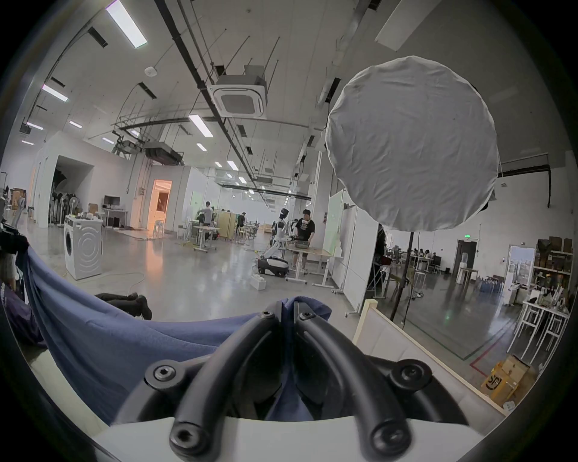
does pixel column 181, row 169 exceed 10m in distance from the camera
No
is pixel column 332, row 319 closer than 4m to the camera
Yes
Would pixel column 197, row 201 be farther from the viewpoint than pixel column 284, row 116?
Yes
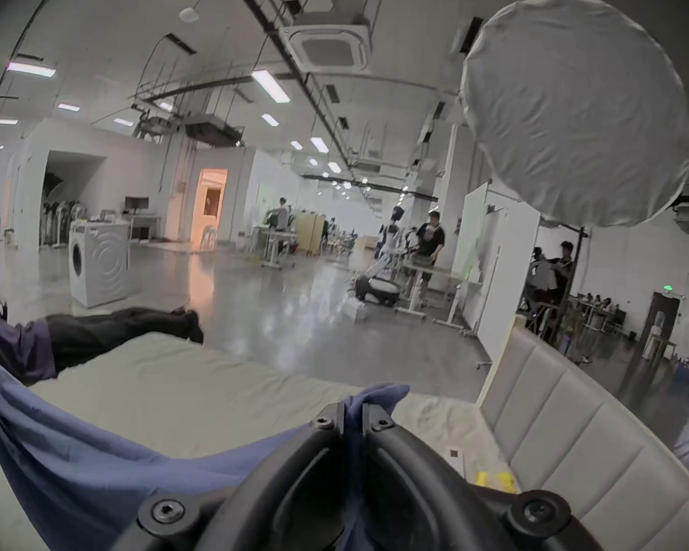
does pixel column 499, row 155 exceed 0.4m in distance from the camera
Yes
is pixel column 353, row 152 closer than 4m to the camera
No
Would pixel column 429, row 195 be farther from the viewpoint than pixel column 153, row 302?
Yes
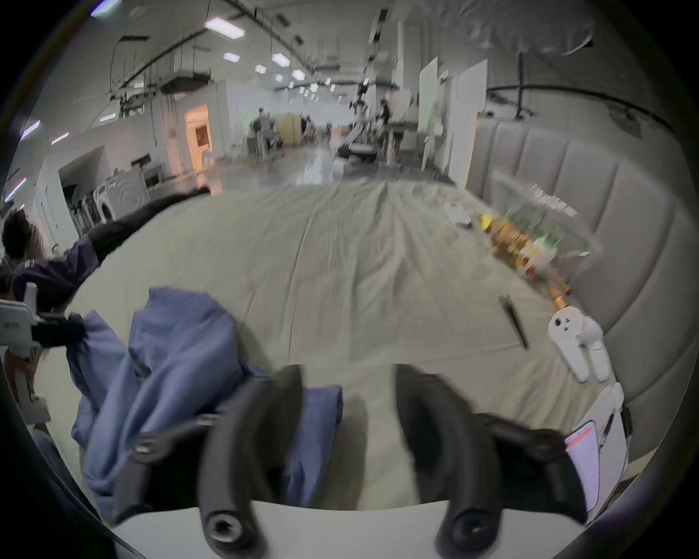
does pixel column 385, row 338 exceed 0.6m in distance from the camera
No
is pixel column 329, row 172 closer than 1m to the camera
No
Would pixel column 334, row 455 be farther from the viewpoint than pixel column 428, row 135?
No
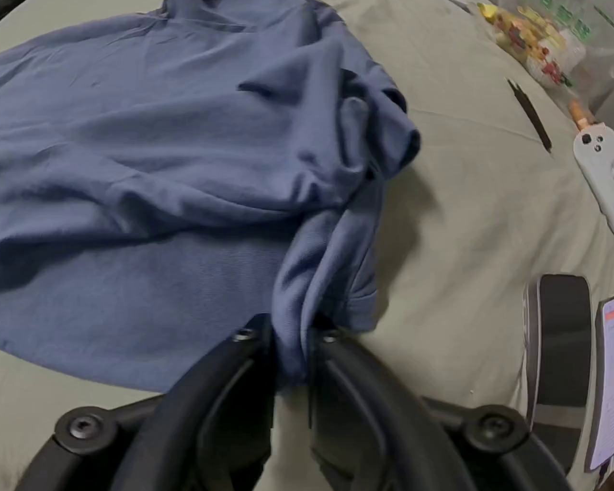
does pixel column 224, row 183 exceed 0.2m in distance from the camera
No
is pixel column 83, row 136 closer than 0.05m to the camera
No
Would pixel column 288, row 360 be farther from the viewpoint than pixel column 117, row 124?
No
